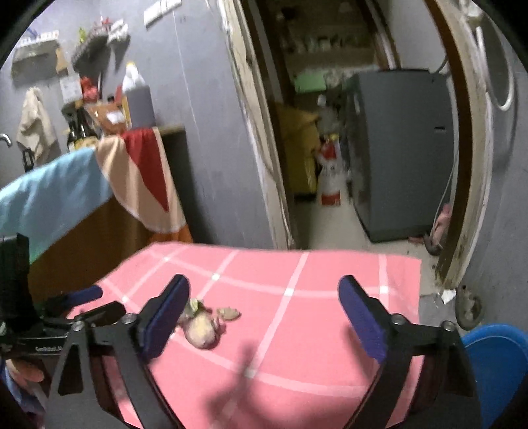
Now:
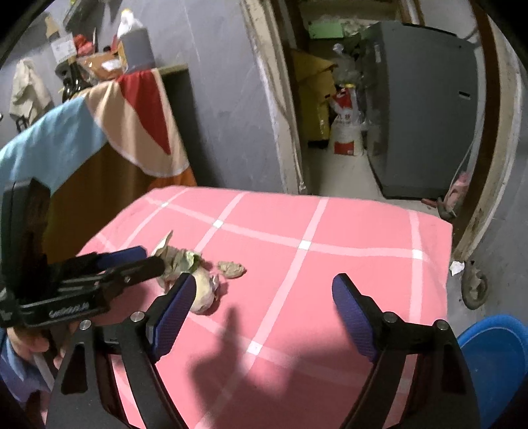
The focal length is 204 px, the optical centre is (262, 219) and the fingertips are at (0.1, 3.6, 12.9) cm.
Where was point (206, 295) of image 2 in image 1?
[208, 333]
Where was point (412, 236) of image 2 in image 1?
[380, 275]
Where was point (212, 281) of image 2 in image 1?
[213, 322]
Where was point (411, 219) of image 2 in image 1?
[380, 261]
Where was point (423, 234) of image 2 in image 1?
[391, 272]
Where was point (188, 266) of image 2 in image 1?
[192, 311]
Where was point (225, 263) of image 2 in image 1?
[223, 308]
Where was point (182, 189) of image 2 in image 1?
[182, 246]
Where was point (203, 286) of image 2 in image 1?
[206, 326]
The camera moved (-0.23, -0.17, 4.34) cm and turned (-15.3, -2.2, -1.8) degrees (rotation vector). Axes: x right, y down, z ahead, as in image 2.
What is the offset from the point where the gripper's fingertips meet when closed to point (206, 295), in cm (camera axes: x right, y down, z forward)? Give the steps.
Same point in image 1: (208, 333)
Lens distortion: too large to triangulate
Depth ≈ 15.4 cm
Right of the camera ≈ -4.6 cm
Down from the camera ≈ 6.1 cm
From the fingertips = (right, down, depth) - fingertips = (-4.6, 6.1, 15.4) - (0.1, 3.6, 12.9) = (-4.7, 2.5, 2.5) cm
Between the fingers? no
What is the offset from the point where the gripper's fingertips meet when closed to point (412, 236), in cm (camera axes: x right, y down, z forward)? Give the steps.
Same point in image 1: (380, 275)
Lens distortion: too large to triangulate
Depth ≈ 14.5 cm
Right of the camera ≈ 13.4 cm
Down from the camera ≈ 1.4 cm
From the fingertips = (right, down, depth) - fingertips = (13.4, 1.4, 14.5) - (0.1, 3.6, 12.9) = (13.3, -2.2, 1.6) cm
Between the fingers? no
